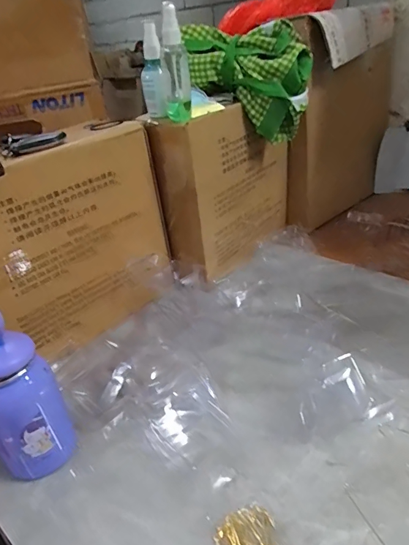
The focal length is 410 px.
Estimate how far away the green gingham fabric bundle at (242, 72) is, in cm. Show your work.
Endpoints: (188, 65), (312, 65)
True span ~ 19.3 cm
Apparent span = 312 - 188 = 124 px
Depth = focal length * true span / apparent span = 410 * 19.3 / 124 = 63.8 cm
